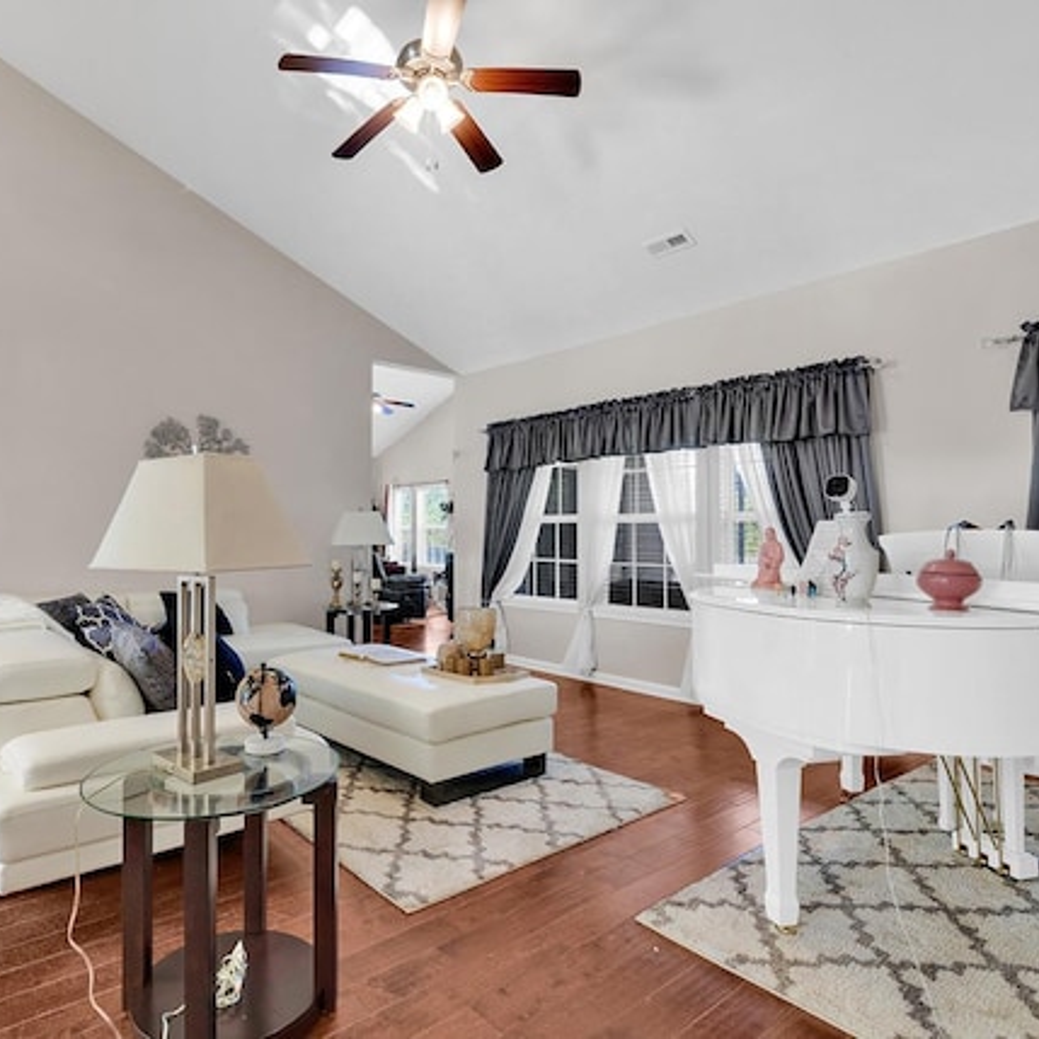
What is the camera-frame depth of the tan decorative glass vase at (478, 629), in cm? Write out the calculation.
Edges: (475, 607), (475, 652)
Actual size parallel to the image plane ≈ 22.9 cm
Apparent size = 652 − 607 = 45 px
Focal length ≈ 730 px
Depth = focal length × actual size / apparent size = 730 × 22.9 / 45 = 371.5 cm
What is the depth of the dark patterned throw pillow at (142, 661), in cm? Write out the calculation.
Edges: (117, 621), (174, 710)
Actual size parallel to the image plane ≈ 41.5 cm
Apparent size = √((174 − 117)² + (710 − 621)²) = 106 px
Depth = focal length × actual size / apparent size = 730 × 41.5 / 106 = 285.8 cm
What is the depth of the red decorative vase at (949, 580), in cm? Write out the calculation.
Edges: (924, 564), (966, 607)
Actual size parallel to the image plane ≈ 16.3 cm
Apparent size = √((966 − 924)² + (607 − 564)²) = 60 px
Depth = focal length × actual size / apparent size = 730 × 16.3 / 60 = 198.3 cm
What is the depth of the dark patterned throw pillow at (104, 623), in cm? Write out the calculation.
Edges: (76, 609), (146, 627)
Actual size parallel to the image plane ≈ 31.2 cm
Apparent size = √((146 − 76)² + (627 − 609)²) = 72 px
Depth = focal length × actual size / apparent size = 730 × 31.2 / 72 = 316.3 cm
